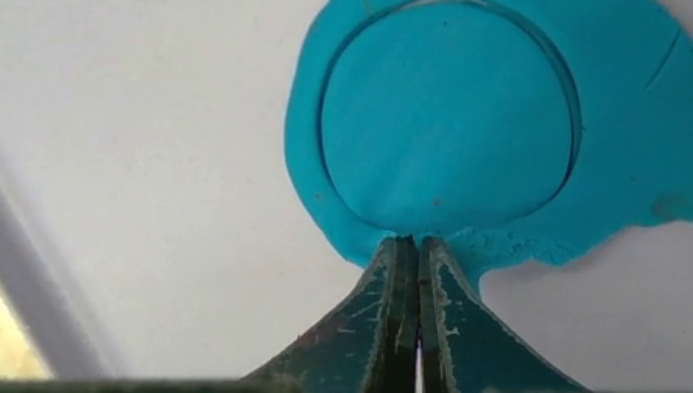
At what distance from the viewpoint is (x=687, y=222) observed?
0.518 ft

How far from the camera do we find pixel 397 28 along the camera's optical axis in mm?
165

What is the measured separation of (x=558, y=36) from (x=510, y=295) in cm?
6.8

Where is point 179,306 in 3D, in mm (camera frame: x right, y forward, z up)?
(-48, 208, -32)

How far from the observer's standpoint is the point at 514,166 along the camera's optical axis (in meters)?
0.163

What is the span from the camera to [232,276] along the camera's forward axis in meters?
0.200

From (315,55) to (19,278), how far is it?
0.120 metres

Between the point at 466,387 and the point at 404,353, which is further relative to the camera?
the point at 404,353

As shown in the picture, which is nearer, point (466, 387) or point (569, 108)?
point (466, 387)

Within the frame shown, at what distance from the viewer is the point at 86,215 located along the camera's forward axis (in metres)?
0.209

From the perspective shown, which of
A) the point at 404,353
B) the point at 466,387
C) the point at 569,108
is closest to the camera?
the point at 466,387

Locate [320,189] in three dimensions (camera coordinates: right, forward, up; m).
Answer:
(-0.006, 0.183, 0.002)

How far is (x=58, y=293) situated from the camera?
220mm

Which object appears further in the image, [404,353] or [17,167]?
[17,167]

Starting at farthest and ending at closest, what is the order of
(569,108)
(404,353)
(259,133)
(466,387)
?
(259,133) → (569,108) → (404,353) → (466,387)

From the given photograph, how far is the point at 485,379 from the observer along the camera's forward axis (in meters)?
0.076

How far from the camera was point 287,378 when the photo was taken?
7.7 centimetres

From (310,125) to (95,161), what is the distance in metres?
0.068

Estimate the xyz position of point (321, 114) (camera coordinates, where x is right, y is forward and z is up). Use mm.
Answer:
(-6, 177, 21)

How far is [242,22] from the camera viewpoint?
7.08 inches

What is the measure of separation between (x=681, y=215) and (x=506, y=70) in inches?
2.21

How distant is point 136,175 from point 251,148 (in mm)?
37

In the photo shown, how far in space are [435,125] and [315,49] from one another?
0.037 metres
